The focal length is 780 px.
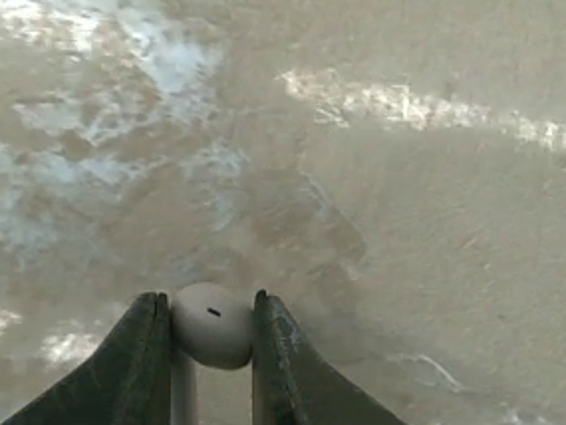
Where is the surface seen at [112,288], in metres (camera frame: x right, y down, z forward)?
(-0.043, 0.019, 0.192)

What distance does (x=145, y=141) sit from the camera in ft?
0.623

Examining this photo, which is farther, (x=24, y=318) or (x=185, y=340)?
(x=24, y=318)

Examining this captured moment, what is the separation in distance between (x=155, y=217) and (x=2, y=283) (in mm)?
43

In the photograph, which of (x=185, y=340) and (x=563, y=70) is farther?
(x=563, y=70)

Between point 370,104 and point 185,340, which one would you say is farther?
point 370,104

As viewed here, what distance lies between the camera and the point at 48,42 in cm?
19.0

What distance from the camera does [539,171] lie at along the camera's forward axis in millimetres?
186

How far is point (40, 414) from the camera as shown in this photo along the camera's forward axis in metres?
0.086

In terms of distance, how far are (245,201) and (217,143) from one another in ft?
0.051

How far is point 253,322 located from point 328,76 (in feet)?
0.249

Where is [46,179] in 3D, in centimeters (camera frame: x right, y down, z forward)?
(-5.9, -0.8, 19.2)

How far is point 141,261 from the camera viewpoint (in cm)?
19.1

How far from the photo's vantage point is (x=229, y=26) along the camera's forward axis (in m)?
0.188

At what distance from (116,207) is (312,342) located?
58 millimetres

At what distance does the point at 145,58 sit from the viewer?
0.621 ft

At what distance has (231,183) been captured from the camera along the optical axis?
0.621 ft

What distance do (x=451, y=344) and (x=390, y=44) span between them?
0.072 meters

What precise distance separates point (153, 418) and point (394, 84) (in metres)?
0.121

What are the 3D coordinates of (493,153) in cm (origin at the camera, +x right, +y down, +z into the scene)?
(4.9, -1.4, 18.6)

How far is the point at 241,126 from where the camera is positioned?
0.189 m
